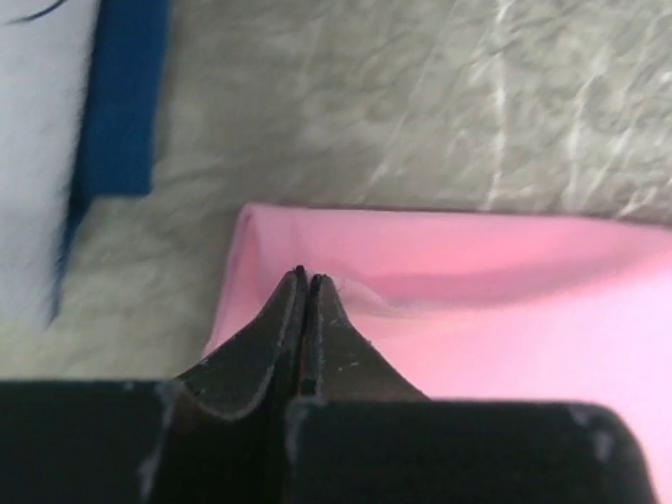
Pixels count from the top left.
Depth-wise, the surface at column 120, row 181 or the surface at column 439, row 101: which comes first?
(a) the surface at column 439, row 101
(b) the surface at column 120, row 181
=> (b) the surface at column 120, row 181
how far apart the surface at column 120, row 181 and the surface at column 602, row 344
(a) 22.2cm
(b) 62.5cm
(c) 105.0cm
(d) 37.2cm
=> (a) 22.2cm
Say which is more distant from the camera: the surface at column 602, row 344 or the surface at column 130, row 484.
(a) the surface at column 602, row 344
(b) the surface at column 130, row 484
=> (a) the surface at column 602, row 344
How far is the surface at column 438, row 85 from where the picture was taken?
(a) 38.1cm
(b) 18.1cm
=> (b) 18.1cm
